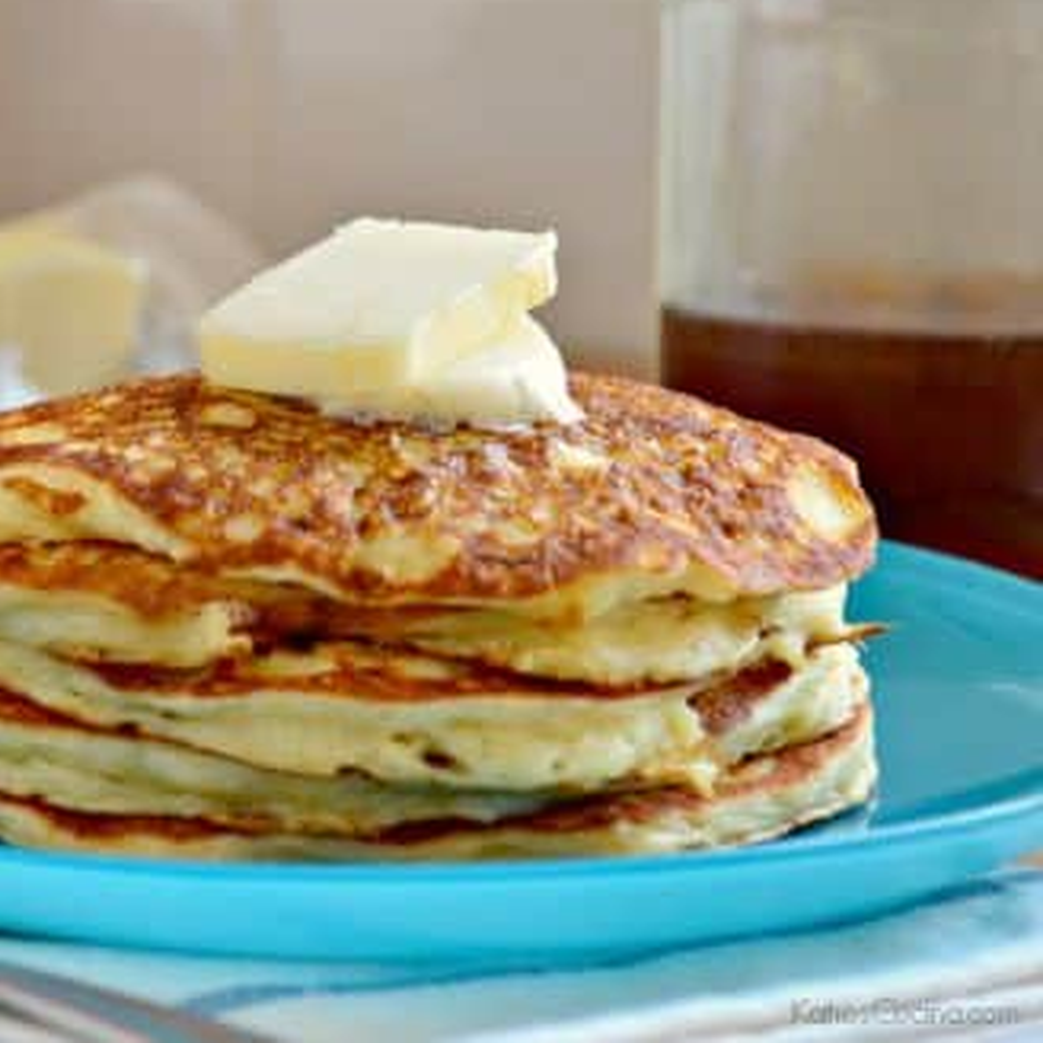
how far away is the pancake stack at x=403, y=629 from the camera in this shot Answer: About 20.4in
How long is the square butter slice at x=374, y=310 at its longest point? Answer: About 1.7in
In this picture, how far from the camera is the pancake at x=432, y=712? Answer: About 20.2in
